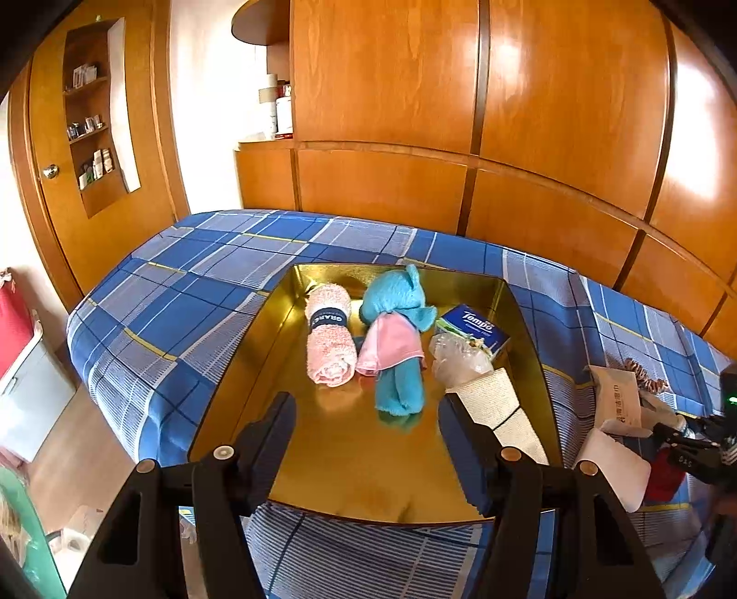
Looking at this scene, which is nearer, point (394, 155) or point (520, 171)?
point (520, 171)

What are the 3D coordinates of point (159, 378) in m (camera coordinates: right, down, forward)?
(-0.232, 0.064, 0.249)

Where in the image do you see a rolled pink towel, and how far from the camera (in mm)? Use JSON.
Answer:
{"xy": [330, 337], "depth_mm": 258}

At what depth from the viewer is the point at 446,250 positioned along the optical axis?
46.2 cm

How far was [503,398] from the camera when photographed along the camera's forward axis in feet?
0.60

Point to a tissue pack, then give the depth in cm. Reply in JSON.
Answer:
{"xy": [475, 327], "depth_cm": 28.5}

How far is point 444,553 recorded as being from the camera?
15.1 cm

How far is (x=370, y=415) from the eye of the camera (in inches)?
9.73

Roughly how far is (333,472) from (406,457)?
62mm

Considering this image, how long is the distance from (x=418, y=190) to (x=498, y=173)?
0.531ft

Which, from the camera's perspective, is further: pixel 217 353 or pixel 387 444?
pixel 217 353

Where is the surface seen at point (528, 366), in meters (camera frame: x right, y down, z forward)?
(0.155, 0.043, 0.237)

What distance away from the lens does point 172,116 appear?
104.6 cm

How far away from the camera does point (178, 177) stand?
1.31 meters

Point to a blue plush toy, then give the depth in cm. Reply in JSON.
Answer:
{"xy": [396, 337], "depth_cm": 25.4}

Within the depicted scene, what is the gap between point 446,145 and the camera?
426 mm

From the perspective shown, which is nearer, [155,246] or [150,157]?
[155,246]

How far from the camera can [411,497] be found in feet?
0.62

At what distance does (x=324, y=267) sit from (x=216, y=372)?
0.18 metres

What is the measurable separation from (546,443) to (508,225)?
16.98 inches
